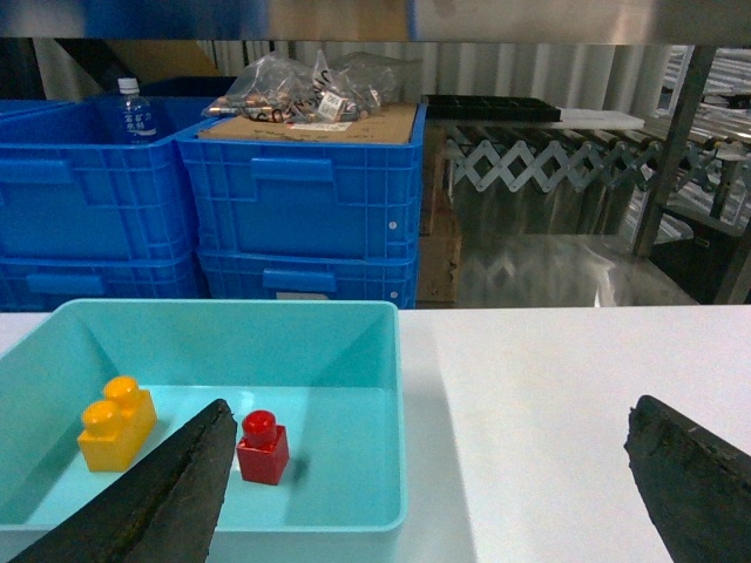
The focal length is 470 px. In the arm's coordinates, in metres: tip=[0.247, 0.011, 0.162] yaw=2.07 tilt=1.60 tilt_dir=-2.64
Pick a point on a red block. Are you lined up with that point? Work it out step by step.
Red block: at (259, 445)
Spot straight below the gripper: below the picture
Gap right in the picture ≈ -0.103 m
Gap up in the picture ≈ 0.185 m
Picture right, in the arm's axes = (cos(yaw), sin(yaw)) = (cos(2.07), sin(2.07)) = (-0.479, 0.878)
Picture up, in the arm's axes = (-sin(yaw), cos(yaw)) = (-0.878, -0.479)
Move = gap right × picture right + gap up × picture up = -0.103 × (-0.479, 0.878) + 0.185 × (-0.878, -0.479) = (-0.113, -0.179) m
Target = tip + move = (0.247, 0.011) + (-0.113, -0.179) = (0.134, -0.168) m
Distance to move = √((-0.113)² + (-0.179)²) = 0.212 m
Lined up (within 0.02 m)? 0.212 ≥ 0.02, so no
